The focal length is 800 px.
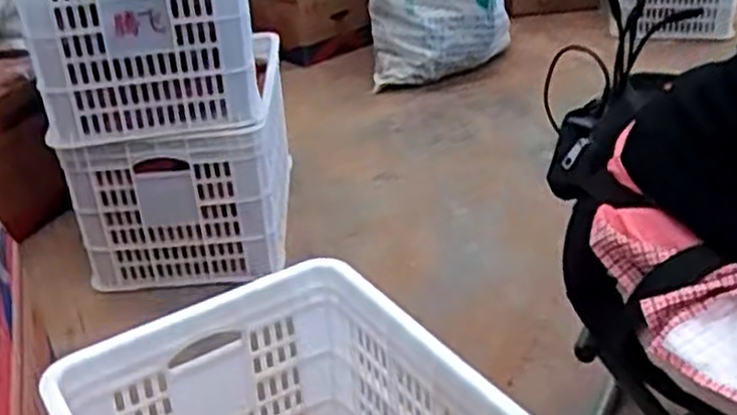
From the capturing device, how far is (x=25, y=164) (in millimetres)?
1522

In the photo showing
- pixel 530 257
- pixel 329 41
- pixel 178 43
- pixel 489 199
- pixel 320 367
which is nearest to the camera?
pixel 320 367

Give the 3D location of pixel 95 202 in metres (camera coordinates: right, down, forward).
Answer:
(-0.473, -0.008, 1.380)

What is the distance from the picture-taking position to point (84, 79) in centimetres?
124.3

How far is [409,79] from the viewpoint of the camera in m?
2.308

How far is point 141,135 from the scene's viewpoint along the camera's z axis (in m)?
1.303

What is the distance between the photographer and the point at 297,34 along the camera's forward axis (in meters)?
2.658

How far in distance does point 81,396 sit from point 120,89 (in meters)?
0.573

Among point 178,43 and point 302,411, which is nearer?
point 302,411

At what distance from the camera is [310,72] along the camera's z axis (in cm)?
237.2

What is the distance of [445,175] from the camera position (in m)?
1.811

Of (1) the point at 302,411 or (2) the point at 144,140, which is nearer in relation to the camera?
(1) the point at 302,411

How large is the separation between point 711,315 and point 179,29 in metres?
0.905

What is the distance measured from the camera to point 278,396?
103.0 cm

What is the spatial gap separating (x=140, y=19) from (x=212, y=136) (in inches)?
8.50

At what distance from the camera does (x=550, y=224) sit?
1479mm

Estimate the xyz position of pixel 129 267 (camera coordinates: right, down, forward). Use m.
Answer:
(-0.438, 0.110, 1.461)

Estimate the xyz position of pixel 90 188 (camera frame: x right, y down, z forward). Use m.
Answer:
(-0.477, -0.032, 1.371)

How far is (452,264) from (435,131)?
25.33 inches

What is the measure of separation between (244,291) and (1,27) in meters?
1.639

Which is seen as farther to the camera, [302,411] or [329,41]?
[329,41]

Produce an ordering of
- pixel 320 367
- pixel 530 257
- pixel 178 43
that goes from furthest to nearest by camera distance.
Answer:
1. pixel 530 257
2. pixel 178 43
3. pixel 320 367

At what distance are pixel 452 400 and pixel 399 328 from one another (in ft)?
0.328
